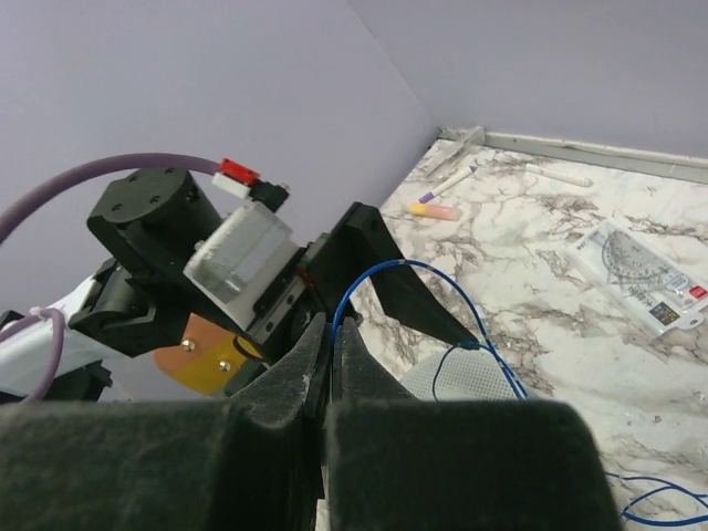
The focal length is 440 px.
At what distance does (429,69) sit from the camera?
0.839 metres

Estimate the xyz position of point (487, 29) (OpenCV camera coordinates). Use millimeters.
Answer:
(193, -355, 638)

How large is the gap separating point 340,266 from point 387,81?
30.36 inches

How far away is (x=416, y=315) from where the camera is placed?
30.2cm

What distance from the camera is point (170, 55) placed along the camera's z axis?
72.9 cm

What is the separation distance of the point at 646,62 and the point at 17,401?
2.542 feet

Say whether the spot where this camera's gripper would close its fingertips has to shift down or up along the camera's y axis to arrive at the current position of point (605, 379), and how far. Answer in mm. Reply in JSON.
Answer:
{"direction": "down", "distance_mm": 106}

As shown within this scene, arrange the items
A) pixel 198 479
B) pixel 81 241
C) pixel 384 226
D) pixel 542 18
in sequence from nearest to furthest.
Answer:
pixel 198 479
pixel 384 226
pixel 542 18
pixel 81 241

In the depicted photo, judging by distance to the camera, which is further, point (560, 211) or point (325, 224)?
point (325, 224)

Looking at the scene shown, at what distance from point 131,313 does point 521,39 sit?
1.994 feet

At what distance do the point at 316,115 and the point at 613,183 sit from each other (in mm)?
554

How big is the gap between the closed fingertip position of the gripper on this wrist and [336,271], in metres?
0.123

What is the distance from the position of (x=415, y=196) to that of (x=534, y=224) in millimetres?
293

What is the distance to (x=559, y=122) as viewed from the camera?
704mm

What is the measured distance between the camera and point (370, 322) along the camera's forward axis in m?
0.779

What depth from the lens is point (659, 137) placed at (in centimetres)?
58.3

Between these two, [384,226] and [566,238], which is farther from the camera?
[566,238]

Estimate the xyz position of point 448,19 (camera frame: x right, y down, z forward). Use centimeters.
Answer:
(14.4, -39.3, 67.8)

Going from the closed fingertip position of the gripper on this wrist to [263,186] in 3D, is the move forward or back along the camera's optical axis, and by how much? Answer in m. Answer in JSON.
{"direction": "forward", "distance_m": 0.065}

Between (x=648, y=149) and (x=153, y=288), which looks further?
(x=648, y=149)

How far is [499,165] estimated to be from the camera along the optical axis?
79.5 centimetres

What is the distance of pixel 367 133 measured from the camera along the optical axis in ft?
3.107

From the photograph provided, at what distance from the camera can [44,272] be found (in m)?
0.749

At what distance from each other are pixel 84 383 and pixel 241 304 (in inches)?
14.74

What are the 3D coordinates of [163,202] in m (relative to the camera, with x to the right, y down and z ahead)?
(-0.109, -0.037, 0.243)

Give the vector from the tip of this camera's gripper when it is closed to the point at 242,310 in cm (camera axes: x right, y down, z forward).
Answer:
(-5.6, 0.3, 8.3)

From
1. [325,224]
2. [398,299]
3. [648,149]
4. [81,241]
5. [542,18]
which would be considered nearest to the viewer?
[398,299]
